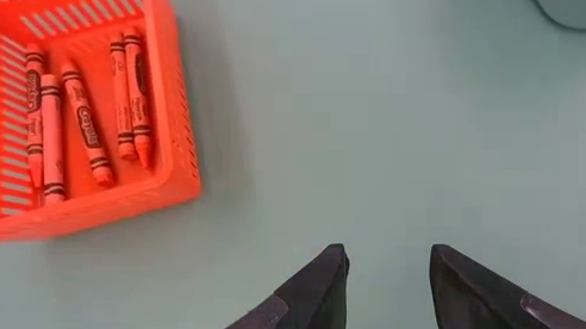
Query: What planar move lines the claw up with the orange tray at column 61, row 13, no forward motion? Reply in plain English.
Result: You'd go 18.8 centimeters to the left and 8.1 centimeters up.
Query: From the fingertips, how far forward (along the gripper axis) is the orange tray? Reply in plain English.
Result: Around 15.9 centimeters to go.
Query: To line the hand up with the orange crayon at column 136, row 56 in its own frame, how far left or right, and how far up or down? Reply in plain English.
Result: To center the orange crayon at column 136, row 56 on the tool axis, the gripper moves 14.2 centimeters to the left and 5.6 centimeters up.
